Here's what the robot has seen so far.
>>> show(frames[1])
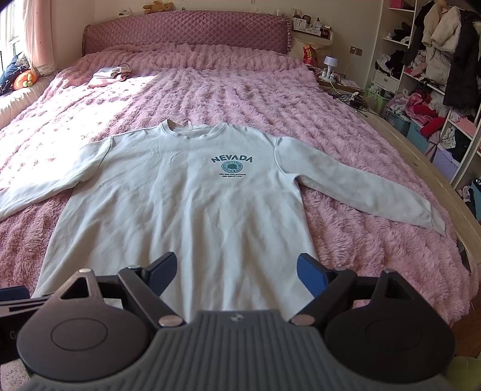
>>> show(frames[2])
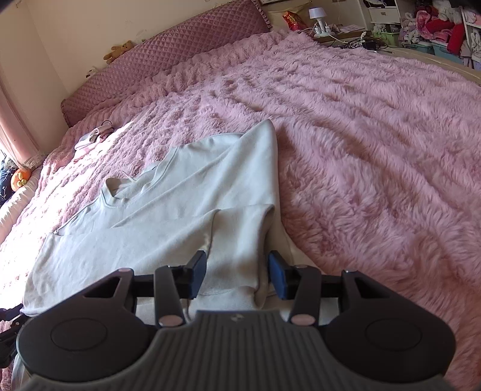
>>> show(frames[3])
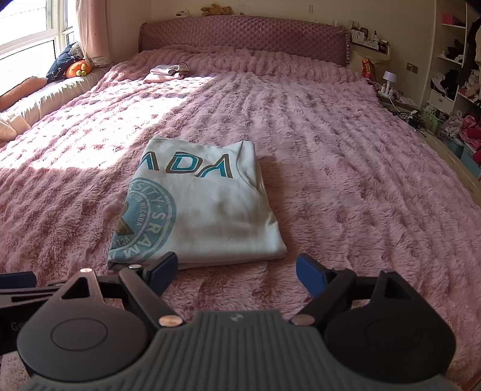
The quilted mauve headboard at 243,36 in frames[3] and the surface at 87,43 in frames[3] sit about 133.4 centimetres from each other.
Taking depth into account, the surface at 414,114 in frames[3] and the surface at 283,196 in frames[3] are 139.9 centimetres apart.
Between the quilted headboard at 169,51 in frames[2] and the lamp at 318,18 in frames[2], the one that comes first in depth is the lamp.
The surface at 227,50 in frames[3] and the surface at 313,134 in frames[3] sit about 155.7 centimetres from each other.
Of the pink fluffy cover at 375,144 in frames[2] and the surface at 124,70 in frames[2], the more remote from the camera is the surface at 124,70 in frames[2].
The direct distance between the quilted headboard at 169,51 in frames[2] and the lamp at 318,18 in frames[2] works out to 116.0 centimetres.
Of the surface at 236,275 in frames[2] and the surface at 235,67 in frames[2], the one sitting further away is the surface at 235,67 in frames[2].
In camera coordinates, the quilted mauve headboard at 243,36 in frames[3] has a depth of 162.8 centimetres.
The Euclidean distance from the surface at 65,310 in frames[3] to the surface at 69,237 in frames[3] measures 35.9 centimetres.
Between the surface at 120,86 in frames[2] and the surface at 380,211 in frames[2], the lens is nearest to the surface at 380,211 in frames[2].
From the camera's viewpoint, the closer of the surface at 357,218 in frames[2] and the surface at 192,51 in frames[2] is the surface at 357,218 in frames[2].
